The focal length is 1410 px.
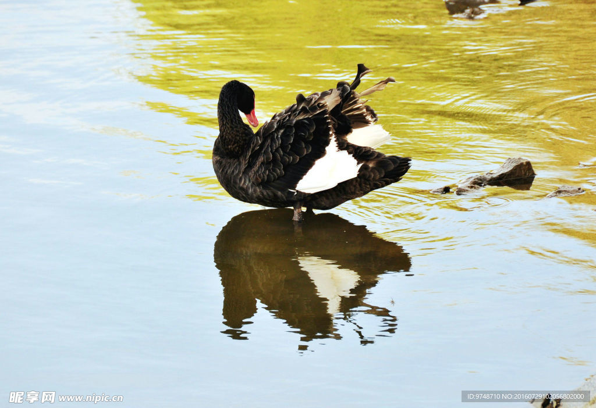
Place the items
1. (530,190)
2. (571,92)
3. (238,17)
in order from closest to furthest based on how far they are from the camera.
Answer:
(530,190) → (571,92) → (238,17)

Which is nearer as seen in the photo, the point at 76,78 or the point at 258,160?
the point at 258,160

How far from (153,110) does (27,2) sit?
12.6 m

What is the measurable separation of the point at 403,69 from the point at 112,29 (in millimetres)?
6669

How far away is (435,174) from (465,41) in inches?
362

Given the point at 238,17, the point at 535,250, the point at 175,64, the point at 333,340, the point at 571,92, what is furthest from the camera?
the point at 238,17

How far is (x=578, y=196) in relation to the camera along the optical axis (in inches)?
425

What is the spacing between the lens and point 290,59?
20047 mm

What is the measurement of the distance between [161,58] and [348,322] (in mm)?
13072

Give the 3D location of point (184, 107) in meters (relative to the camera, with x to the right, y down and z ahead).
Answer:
(-1.29, -1.09, 16.02)

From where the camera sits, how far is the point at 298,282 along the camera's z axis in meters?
8.84

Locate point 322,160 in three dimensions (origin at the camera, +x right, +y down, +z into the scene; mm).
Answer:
(178, -315, 10125)

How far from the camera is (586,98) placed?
619 inches

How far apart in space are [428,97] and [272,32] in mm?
7583

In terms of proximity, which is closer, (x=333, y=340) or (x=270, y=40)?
(x=333, y=340)

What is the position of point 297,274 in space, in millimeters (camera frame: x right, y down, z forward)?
(-2, 452, 9094)

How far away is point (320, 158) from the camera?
10.1 metres

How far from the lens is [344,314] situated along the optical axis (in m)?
7.98

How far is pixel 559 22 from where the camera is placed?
75.2ft

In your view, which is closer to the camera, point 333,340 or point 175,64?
point 333,340

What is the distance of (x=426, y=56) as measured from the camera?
65.3 ft

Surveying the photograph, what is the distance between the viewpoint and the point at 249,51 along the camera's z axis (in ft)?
69.9

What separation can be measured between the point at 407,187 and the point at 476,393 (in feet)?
18.0
